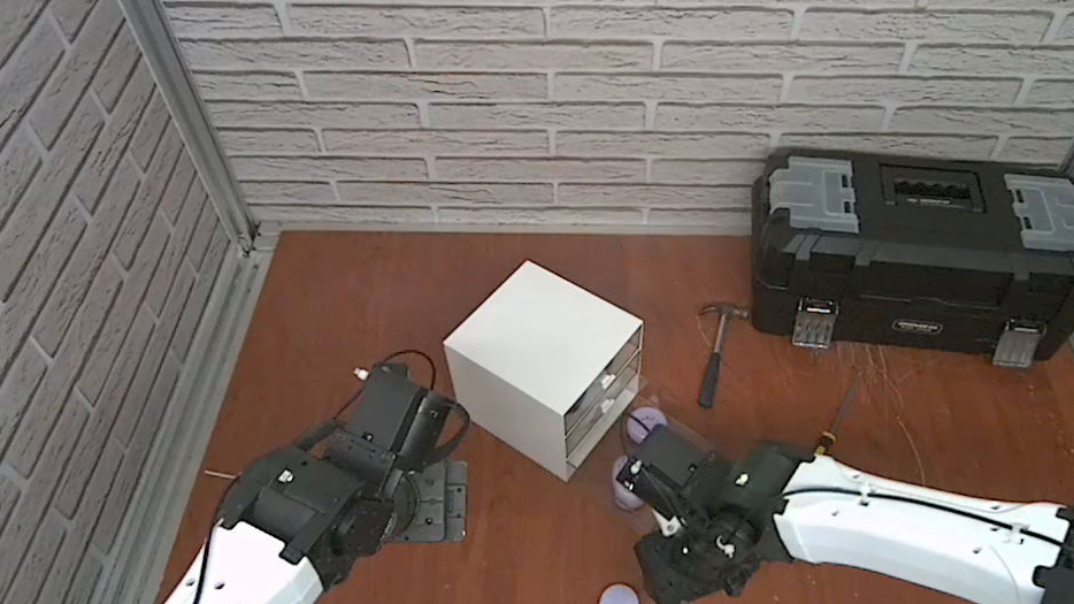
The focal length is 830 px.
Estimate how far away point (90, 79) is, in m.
0.89
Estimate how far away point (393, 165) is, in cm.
117.5
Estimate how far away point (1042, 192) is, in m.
1.03
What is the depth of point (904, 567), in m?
0.53
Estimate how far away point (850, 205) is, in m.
1.01
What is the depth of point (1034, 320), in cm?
100.4
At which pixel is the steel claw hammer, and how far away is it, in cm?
(723, 312), 112.0 cm
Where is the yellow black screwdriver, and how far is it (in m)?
(854, 373), 1.068 m
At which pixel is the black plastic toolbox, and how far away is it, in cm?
(854, 245), 98.0 cm
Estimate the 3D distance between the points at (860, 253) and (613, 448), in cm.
37.2
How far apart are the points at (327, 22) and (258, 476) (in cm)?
68.0
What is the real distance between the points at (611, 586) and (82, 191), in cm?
69.5
